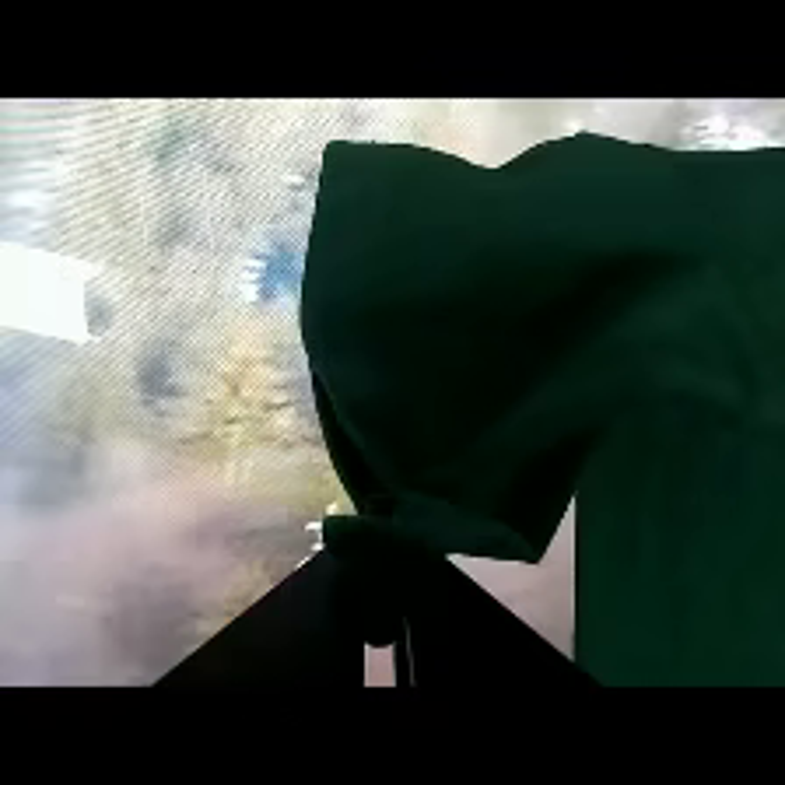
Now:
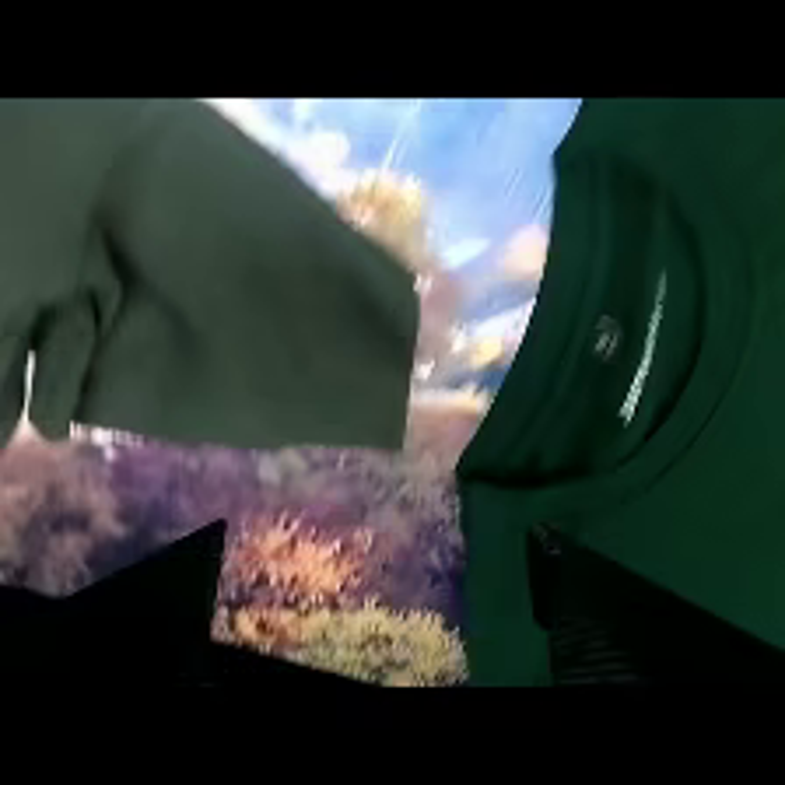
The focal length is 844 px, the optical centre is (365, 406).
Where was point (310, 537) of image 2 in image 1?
out of view
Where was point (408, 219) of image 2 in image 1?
out of view
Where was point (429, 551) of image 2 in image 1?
out of view
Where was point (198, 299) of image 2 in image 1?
out of view
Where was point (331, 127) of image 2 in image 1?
out of view
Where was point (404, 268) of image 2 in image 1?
out of view
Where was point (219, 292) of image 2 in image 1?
out of view
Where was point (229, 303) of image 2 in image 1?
out of view
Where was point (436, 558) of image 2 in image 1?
out of view
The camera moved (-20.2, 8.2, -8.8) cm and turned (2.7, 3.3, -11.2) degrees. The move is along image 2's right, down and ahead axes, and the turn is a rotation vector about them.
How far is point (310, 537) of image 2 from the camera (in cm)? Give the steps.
Match in image 1: out of view, so can't triangulate
Estimated depth ≈ 37.2 cm
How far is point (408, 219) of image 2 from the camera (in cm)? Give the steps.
Match in image 1: out of view, so can't triangulate
Estimated depth ≈ 33.0 cm
